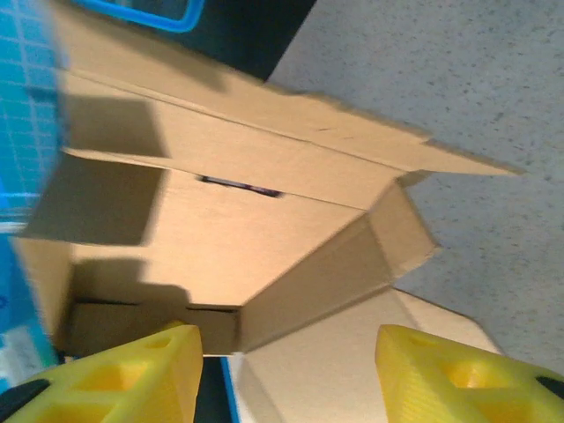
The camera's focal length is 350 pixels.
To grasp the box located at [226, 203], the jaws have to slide left.
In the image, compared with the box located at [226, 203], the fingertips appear lower.
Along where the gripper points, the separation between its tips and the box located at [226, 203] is 9.1 centimetres.
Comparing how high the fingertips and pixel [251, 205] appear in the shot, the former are lower.
